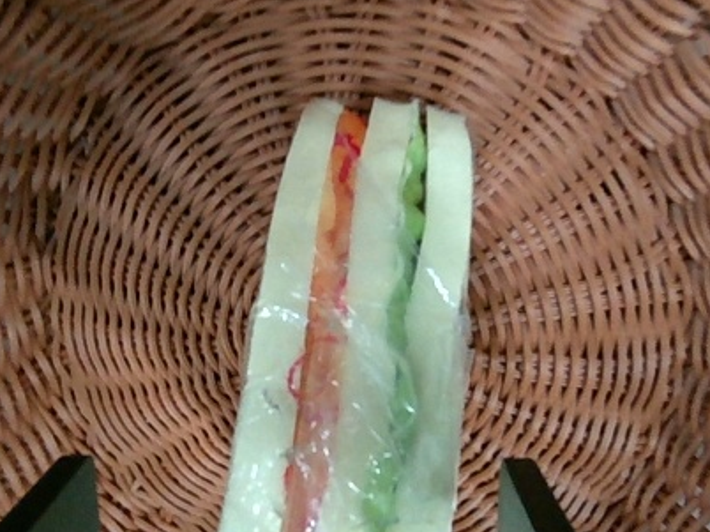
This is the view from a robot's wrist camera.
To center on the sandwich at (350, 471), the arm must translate right.
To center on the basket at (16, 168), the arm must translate left.
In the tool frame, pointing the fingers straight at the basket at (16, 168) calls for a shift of 0.096 m to the left and 0.067 m up.
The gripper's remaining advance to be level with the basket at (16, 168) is 0.069 m.
